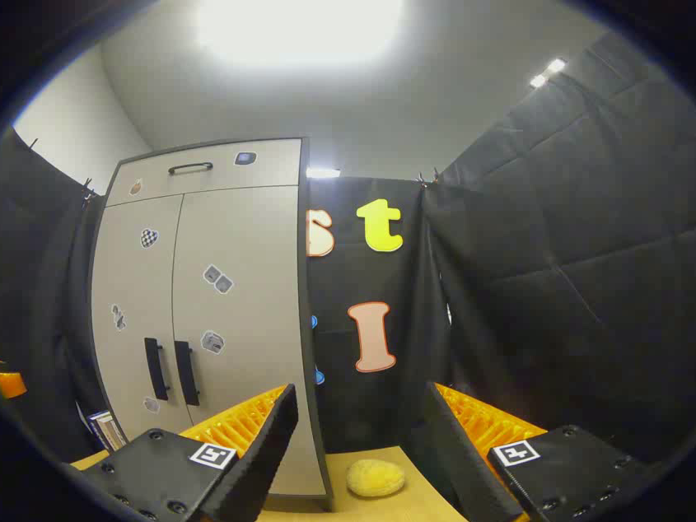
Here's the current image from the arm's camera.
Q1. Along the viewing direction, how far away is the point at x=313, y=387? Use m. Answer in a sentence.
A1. It's 0.413 m away.

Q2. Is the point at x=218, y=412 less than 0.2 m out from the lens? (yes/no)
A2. no

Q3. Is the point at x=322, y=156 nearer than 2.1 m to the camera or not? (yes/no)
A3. yes

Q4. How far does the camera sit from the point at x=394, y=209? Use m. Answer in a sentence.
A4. It's 1.237 m away.

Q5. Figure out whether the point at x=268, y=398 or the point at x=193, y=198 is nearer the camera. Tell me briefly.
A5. Closer: the point at x=268, y=398

